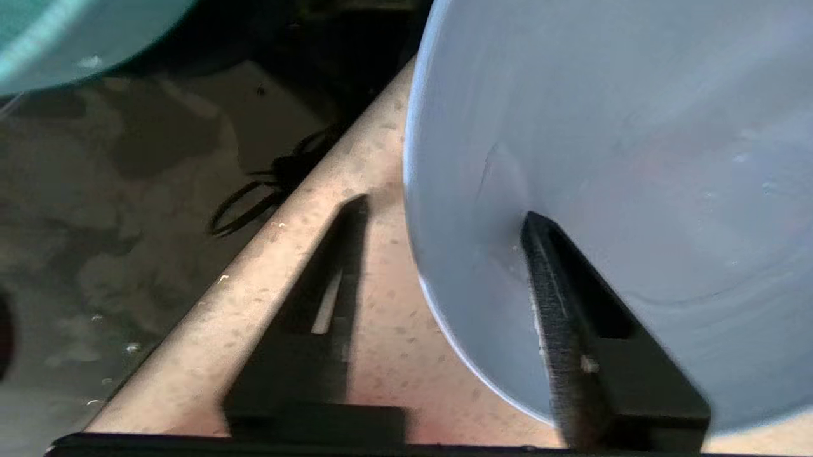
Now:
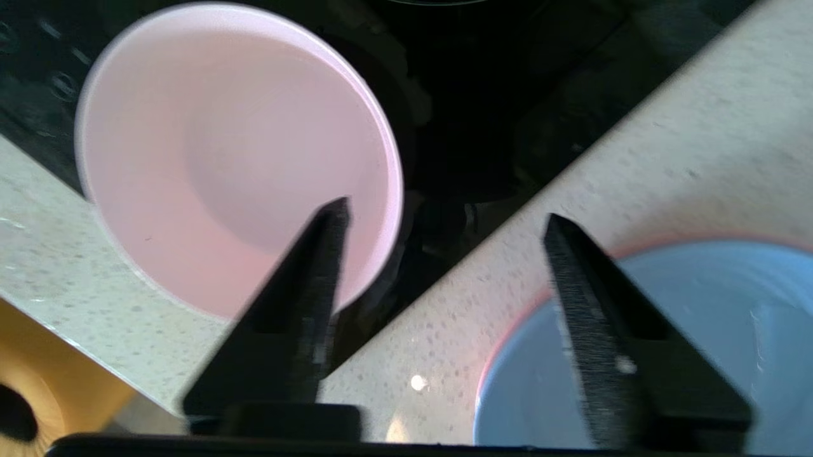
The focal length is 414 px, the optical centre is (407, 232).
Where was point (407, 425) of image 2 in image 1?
out of view
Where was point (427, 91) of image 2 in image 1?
out of view
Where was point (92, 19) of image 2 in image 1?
out of view
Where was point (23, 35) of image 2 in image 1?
out of view
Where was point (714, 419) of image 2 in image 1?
on the gripper
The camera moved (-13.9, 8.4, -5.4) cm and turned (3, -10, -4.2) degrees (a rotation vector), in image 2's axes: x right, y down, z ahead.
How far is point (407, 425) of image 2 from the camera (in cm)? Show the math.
Same point in image 1: out of view, so can't triangulate
Estimated depth ≈ 26.4 cm
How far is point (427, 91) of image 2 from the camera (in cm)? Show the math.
Same point in image 1: out of view, so can't triangulate
Estimated depth ≈ 18.8 cm
